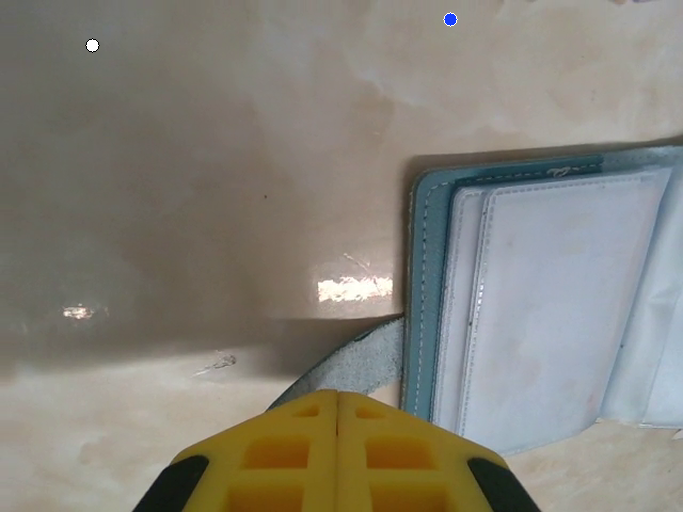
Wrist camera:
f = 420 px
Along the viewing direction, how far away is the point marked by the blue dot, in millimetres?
93
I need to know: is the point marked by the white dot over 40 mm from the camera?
yes
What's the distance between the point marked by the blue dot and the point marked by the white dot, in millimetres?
73
